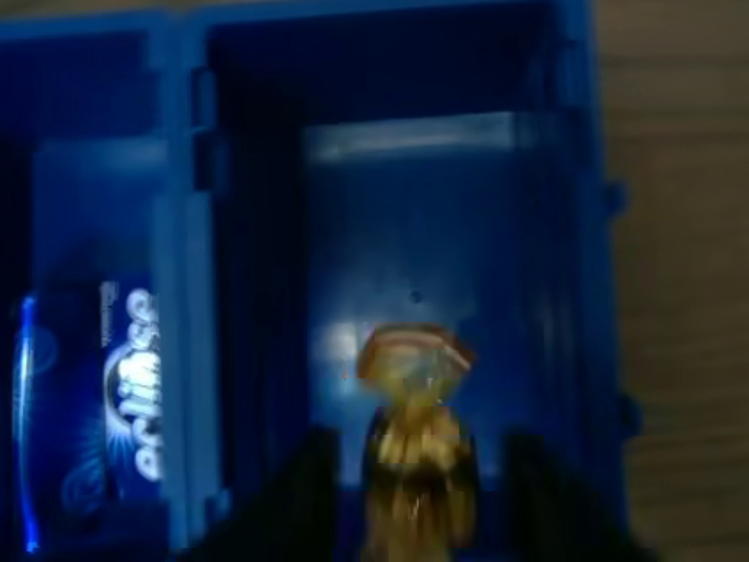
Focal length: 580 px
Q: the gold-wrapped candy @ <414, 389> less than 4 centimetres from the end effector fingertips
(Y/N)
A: Y
